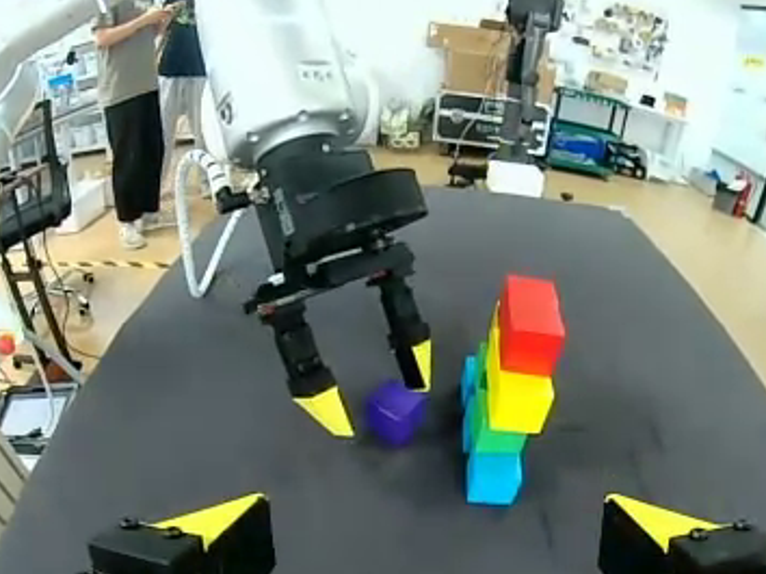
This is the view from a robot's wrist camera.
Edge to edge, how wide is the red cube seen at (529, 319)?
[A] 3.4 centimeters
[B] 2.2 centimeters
[A]
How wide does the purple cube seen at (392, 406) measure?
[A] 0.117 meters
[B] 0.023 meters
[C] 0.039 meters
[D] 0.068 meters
[C]
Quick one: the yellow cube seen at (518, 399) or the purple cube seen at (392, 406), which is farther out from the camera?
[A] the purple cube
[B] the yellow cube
[A]
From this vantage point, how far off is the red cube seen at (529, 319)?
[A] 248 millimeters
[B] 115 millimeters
[A]
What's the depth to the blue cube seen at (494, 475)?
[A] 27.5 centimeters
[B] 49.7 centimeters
[A]
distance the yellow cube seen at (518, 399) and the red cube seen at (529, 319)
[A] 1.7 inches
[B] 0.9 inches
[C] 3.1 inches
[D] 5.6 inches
[A]
